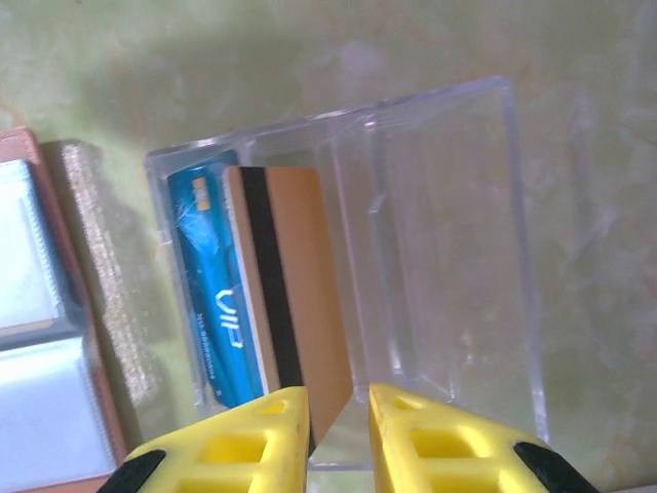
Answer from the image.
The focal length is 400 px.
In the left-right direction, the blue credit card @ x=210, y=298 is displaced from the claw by 4.5 centimeters to the left.
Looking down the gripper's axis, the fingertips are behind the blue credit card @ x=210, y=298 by 5.5 centimeters.
